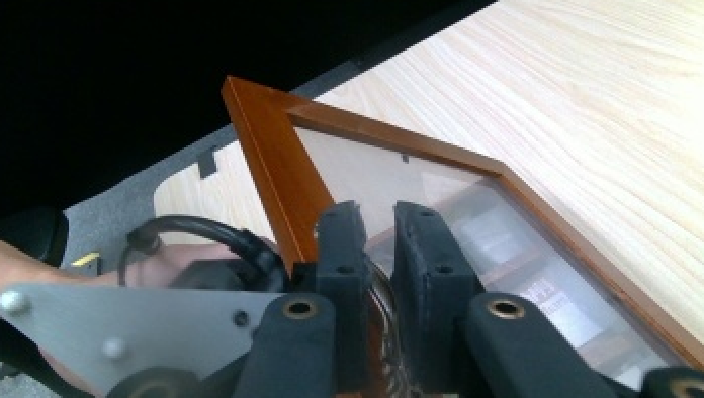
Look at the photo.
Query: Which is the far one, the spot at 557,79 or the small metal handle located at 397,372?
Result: spot at 557,79
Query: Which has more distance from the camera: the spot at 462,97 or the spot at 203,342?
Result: spot at 462,97
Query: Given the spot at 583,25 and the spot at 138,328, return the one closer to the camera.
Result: spot at 138,328
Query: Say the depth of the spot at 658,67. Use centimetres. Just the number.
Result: 38.9
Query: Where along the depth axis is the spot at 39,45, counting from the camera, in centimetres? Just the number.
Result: 72.9
